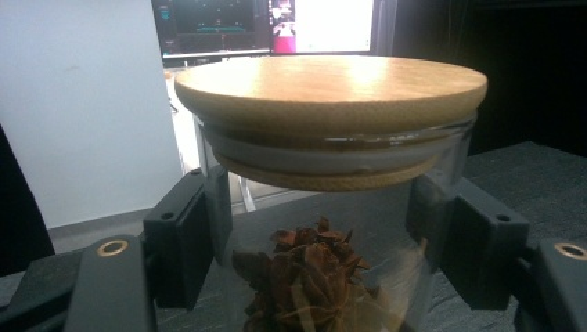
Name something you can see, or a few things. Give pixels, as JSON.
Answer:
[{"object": "bamboo lid", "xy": [331, 86]}]

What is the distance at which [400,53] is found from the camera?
141.6 centimetres

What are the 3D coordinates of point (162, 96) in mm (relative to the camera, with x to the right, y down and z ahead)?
(-667, -362, 1530)

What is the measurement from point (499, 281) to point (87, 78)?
1678 mm

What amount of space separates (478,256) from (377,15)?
200.9cm

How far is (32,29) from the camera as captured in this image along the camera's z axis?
1226mm

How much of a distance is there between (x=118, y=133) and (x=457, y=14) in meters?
1.64

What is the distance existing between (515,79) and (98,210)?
2.01 meters

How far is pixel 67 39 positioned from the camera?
1282 mm

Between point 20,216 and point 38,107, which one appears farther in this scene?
point 38,107

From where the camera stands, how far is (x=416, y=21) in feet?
4.32

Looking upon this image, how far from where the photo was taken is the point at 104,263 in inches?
2.39

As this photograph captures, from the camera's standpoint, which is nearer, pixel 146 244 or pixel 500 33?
pixel 146 244

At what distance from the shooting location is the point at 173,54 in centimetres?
155.5

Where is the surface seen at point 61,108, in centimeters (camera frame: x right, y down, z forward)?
(-105.3, -26.6, 135.5)

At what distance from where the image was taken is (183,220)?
7.1 cm

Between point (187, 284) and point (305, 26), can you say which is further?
point (305, 26)

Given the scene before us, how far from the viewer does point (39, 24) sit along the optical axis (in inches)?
48.37
